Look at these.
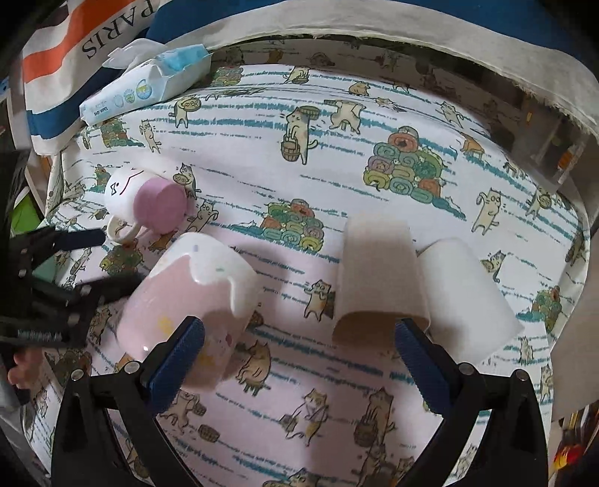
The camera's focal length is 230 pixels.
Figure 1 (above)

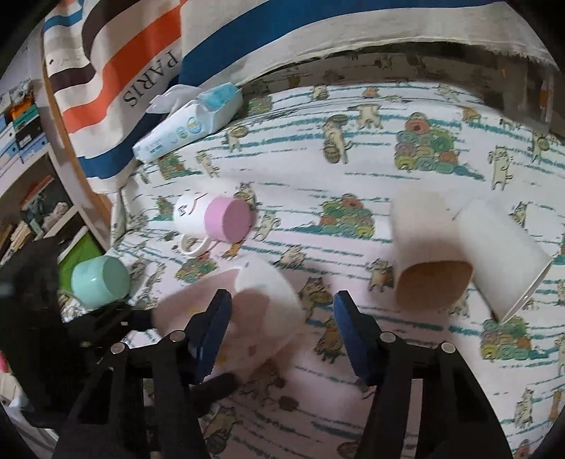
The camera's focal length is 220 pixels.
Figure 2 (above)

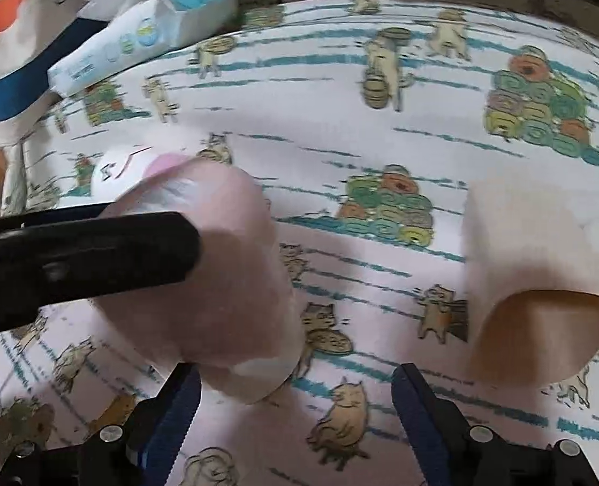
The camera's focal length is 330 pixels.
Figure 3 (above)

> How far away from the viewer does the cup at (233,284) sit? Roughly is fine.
I'd estimate 10 centimeters.
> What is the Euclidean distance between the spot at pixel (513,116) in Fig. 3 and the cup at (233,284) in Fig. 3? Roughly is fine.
Around 19 centimeters.
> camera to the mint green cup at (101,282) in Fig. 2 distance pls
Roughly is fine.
Around 25 centimeters.
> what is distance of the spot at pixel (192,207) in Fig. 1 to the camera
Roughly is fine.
The camera is 28 centimeters from the spot at pixel (192,207) in Fig. 1.
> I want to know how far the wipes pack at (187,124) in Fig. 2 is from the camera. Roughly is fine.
It's 26 centimeters away.
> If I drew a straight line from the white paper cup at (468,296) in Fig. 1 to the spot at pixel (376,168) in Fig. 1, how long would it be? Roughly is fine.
It comes to 13 centimeters.
